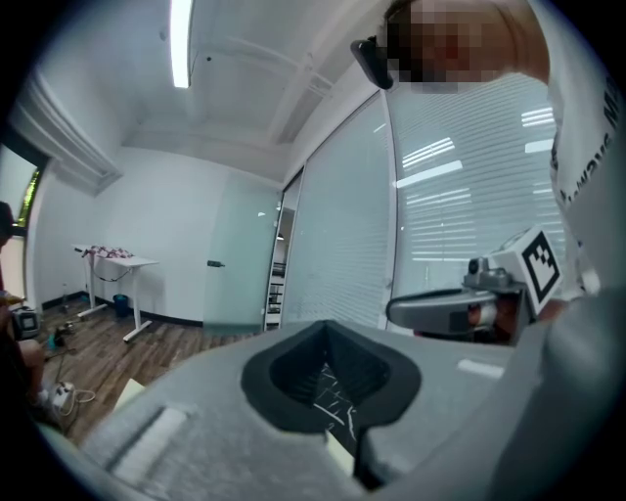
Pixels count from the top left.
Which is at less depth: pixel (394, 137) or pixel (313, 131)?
Pixel (394, 137).
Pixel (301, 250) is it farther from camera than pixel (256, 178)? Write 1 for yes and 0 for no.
0
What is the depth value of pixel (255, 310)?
6.5 feet.
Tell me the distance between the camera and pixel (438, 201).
1.3 feet.
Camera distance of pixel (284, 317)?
4.2 feet.
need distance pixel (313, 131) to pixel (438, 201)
5.9 feet.
